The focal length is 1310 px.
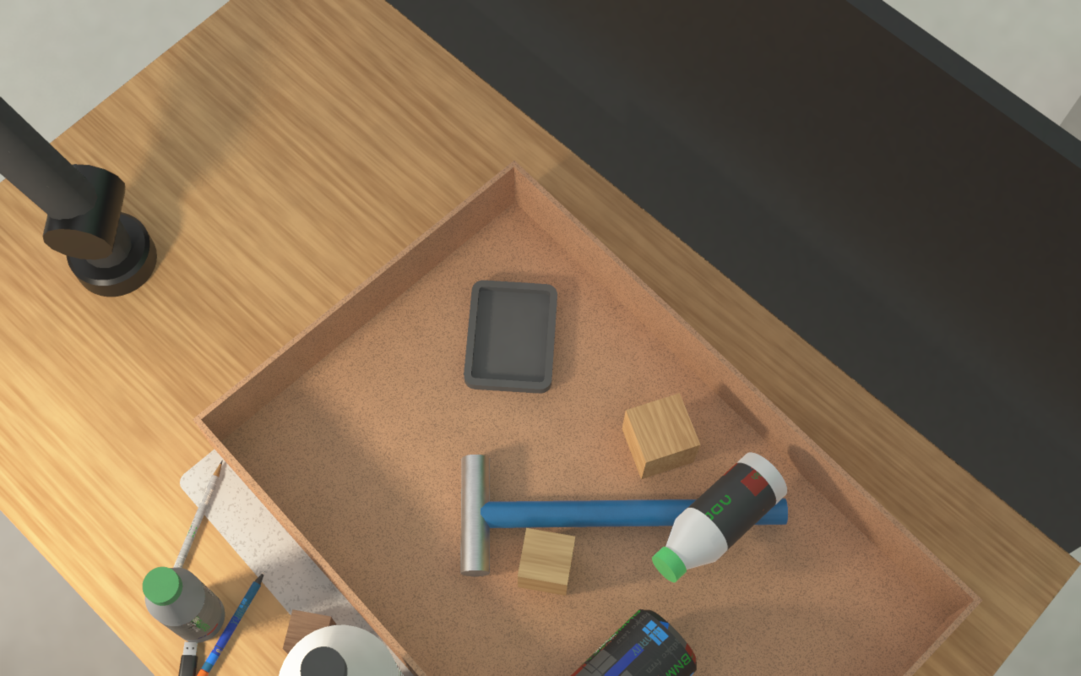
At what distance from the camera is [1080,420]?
121.2 cm

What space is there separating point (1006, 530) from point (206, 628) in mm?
746

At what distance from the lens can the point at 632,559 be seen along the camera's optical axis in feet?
4.02

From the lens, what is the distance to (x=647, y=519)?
121.8cm

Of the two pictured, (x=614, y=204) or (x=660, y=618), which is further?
(x=614, y=204)

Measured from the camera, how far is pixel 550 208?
1.30 m

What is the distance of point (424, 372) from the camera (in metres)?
1.30

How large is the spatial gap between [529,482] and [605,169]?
0.47 meters

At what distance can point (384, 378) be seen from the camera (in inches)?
50.93

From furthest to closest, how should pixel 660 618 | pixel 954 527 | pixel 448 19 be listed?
pixel 448 19 > pixel 954 527 > pixel 660 618

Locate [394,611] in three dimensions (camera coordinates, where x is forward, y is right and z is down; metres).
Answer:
(1.205, -0.134, 0.251)

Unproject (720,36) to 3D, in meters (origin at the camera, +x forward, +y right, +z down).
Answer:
(1.193, 0.164, -0.273)

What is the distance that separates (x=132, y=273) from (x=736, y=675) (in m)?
0.70

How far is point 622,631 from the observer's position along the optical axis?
1.15m

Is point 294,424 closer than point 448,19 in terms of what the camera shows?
Yes

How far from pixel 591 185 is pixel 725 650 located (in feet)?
1.63

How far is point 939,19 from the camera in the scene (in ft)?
8.53
